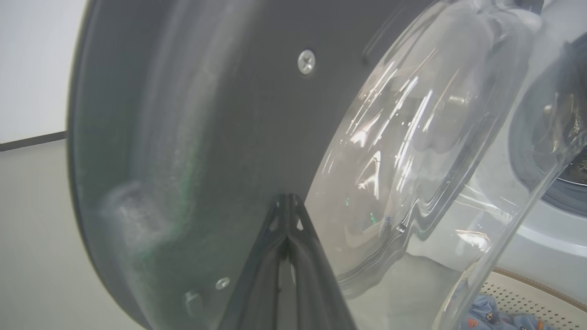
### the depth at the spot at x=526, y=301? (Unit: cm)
Estimated at 44.4 centimeters.

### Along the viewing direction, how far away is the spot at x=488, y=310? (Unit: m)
About 0.473 meters from the camera.

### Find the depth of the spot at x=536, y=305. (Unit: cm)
Looks like 43.7 centimeters.

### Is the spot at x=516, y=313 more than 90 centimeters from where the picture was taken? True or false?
false

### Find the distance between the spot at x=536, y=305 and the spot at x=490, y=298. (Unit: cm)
About 8.2 centimeters, straight-line.

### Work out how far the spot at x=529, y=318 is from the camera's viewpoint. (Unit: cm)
Around 44.7 centimeters.

